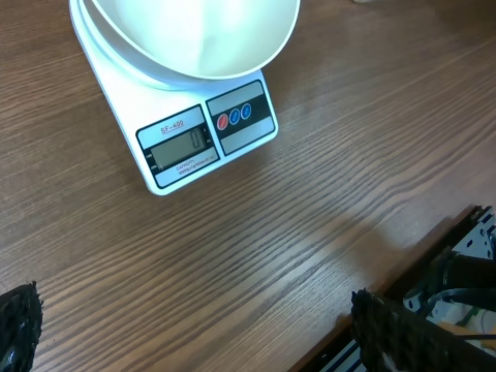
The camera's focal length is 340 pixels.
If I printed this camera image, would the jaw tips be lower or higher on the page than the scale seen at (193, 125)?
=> Lower
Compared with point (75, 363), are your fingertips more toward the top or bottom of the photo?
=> Top
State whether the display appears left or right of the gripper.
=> Left
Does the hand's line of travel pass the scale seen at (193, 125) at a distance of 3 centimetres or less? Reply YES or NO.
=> YES
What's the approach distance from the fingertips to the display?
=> 21.7 centimetres
